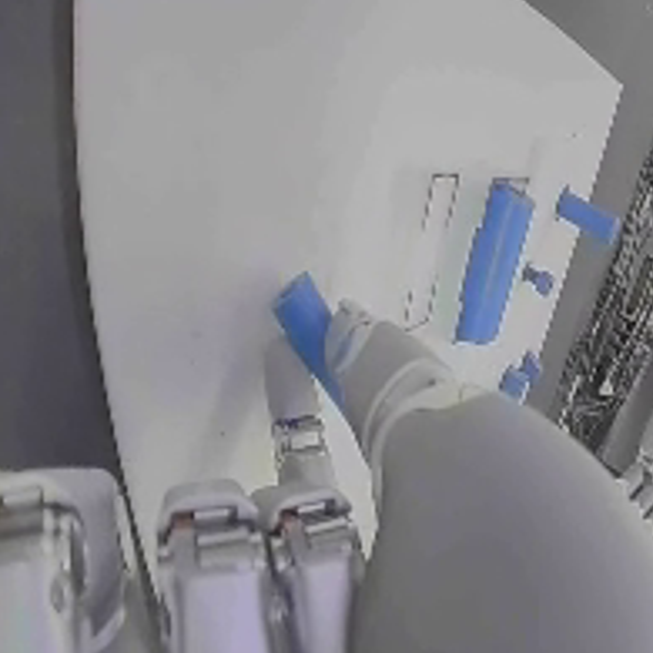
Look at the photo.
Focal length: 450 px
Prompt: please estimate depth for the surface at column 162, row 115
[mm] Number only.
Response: 103

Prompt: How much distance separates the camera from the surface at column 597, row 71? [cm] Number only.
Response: 26.5

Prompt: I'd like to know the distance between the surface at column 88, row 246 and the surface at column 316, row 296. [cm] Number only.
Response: 6.8

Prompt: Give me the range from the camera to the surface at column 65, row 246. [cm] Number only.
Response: 10.1

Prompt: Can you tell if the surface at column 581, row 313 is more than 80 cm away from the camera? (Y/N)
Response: N

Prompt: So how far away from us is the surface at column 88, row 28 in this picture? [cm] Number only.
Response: 8.5

